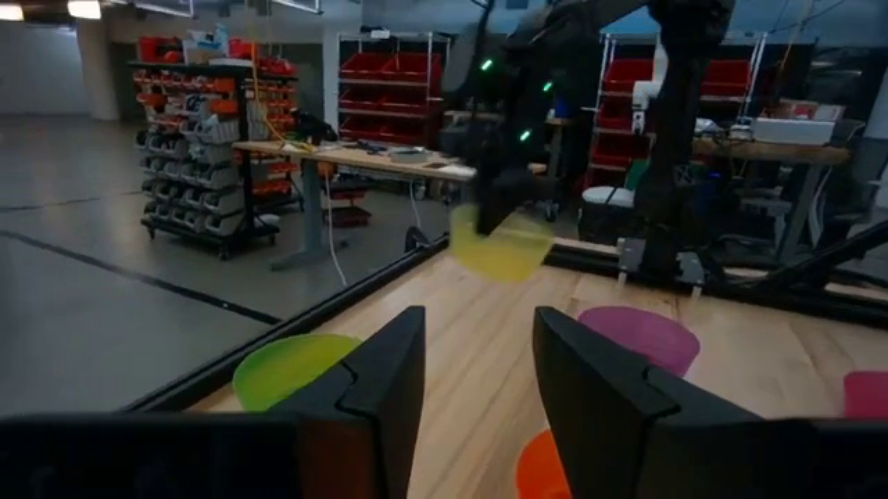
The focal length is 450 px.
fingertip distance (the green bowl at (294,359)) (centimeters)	34.6
